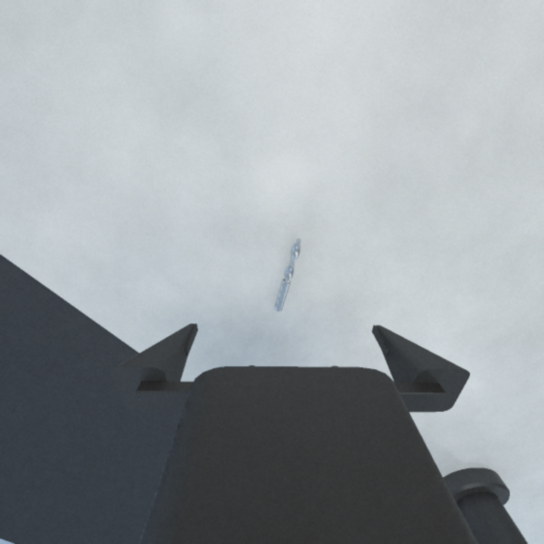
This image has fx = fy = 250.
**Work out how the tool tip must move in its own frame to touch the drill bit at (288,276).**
0.6 centimetres right, 0.2 centimetres up, 6.5 centimetres forward.

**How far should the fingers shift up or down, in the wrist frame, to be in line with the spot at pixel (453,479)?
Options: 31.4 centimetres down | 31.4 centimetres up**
31.4 centimetres down

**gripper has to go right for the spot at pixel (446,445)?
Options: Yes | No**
Yes

